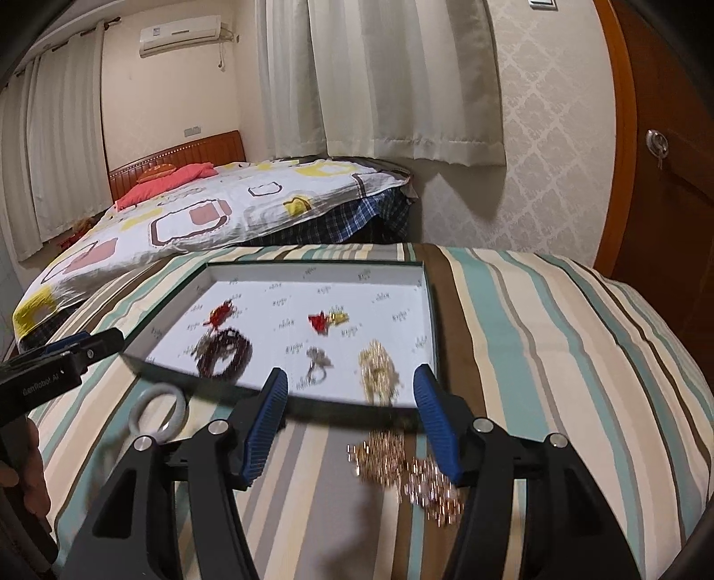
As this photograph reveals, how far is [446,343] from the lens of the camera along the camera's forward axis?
25.8cm

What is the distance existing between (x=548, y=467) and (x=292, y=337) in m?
0.262

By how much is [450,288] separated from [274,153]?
1633mm

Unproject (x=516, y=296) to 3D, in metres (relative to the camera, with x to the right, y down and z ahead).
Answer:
(0.221, -0.012, 0.313)

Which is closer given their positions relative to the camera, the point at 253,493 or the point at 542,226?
the point at 253,493

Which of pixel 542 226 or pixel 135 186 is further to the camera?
pixel 135 186

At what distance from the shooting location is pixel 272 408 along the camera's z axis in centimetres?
9.2

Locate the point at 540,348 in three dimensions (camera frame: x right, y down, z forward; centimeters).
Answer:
(20.3, 4.5, 23.5)

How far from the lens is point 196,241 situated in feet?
2.087

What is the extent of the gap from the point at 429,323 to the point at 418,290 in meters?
0.096

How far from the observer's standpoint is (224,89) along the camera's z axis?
1.914 metres

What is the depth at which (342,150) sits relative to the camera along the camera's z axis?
3.572ft

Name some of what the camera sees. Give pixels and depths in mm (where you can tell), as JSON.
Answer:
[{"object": "dark red bead bracelet", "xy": [225, 352]}, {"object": "wooden door", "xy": [670, 178]}, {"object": "pale gold chain", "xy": [379, 370]}, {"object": "white bangle", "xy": [159, 412]}, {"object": "shallow box", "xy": [428, 321], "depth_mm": 262}, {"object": "silver ring", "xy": [318, 364]}]

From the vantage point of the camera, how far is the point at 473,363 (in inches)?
9.17

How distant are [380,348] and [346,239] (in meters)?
0.702

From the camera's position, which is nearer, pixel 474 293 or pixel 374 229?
pixel 474 293

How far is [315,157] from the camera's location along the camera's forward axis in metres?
1.301

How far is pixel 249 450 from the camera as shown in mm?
67
